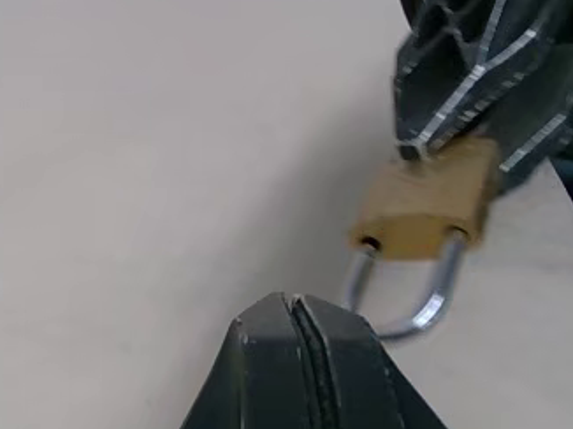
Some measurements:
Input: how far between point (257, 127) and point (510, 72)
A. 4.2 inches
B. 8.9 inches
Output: B. 8.9 inches
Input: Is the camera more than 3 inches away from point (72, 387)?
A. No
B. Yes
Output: B. Yes
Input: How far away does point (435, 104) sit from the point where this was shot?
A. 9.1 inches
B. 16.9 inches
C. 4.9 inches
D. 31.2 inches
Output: C. 4.9 inches
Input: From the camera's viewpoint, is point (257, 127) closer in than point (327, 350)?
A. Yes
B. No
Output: B. No
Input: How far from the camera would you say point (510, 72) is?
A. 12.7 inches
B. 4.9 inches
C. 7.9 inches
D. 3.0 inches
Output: B. 4.9 inches
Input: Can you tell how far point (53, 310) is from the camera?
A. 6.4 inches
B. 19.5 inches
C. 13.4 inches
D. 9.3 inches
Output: D. 9.3 inches
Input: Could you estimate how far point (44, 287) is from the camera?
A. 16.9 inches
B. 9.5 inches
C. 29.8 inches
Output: B. 9.5 inches
